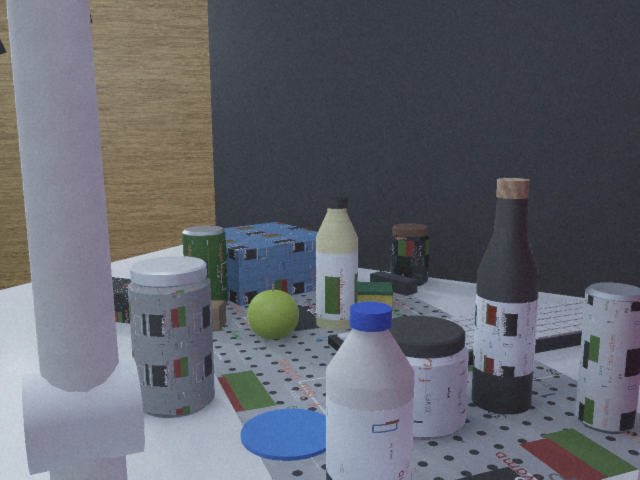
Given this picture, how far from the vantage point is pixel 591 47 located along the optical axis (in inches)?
42.05

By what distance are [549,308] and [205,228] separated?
20.83 inches

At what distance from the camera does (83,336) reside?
0.36 meters

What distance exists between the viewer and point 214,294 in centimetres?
95.8

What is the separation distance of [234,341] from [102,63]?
2383mm

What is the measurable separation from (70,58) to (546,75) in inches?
37.53

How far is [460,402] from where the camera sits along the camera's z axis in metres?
0.57

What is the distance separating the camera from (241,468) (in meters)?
0.53

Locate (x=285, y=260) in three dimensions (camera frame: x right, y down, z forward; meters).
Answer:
(-0.056, 0.034, 1.019)

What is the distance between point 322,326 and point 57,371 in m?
0.54

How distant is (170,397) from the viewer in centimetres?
60.6

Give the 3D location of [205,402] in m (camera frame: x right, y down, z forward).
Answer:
(-0.116, 0.164, 0.628)

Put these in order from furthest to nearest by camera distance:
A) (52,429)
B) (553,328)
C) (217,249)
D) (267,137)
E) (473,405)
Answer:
(267,137), (217,249), (553,328), (473,405), (52,429)

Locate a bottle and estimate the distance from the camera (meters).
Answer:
(506,308), 0.600 meters

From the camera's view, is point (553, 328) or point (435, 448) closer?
point (435, 448)

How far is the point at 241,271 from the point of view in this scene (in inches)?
38.26

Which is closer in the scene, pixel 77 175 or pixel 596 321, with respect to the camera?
pixel 77 175

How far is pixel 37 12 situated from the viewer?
34.7 cm
